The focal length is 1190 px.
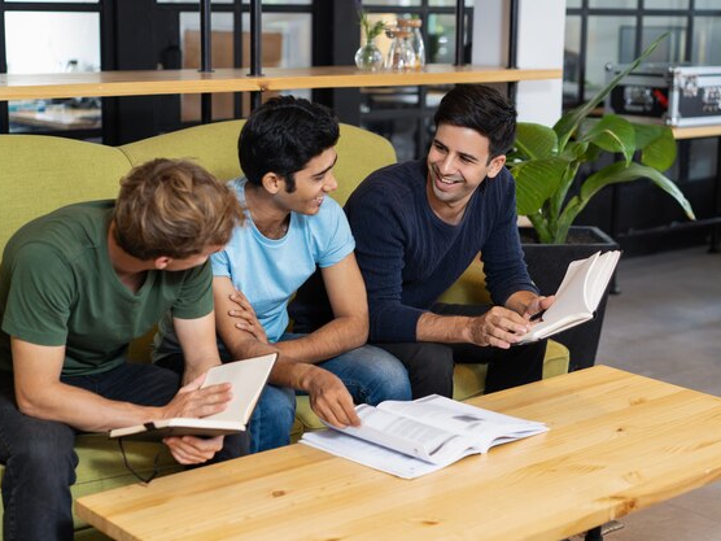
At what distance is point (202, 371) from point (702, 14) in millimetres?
4524

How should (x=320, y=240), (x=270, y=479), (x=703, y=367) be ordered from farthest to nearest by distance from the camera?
(x=703, y=367) → (x=320, y=240) → (x=270, y=479)

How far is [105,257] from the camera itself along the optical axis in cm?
213

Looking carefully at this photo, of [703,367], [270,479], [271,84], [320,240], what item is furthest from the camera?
[703,367]

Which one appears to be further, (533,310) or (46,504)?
(533,310)

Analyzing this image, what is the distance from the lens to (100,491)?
2.18m

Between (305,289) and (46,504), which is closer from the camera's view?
(46,504)

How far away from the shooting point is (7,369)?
2.26 m

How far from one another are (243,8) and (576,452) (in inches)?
103

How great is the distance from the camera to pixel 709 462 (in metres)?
2.10

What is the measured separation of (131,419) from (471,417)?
63 centimetres

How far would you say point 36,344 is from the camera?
2039 millimetres

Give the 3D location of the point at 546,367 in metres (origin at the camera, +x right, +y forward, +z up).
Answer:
(0.46, 2.95, -0.24)

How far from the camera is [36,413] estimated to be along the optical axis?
211 cm

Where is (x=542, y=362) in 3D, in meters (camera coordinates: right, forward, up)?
(0.44, 2.88, -0.22)

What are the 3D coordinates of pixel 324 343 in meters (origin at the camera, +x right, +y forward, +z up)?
(-0.08, 2.59, -0.16)

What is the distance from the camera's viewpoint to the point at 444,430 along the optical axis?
2.13 m

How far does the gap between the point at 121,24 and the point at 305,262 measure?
1637 mm

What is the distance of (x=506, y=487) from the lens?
6.40ft

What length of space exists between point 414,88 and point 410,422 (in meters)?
2.95

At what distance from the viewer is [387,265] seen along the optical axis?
2737mm

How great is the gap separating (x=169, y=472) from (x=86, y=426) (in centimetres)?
22

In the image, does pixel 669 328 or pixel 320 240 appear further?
pixel 669 328
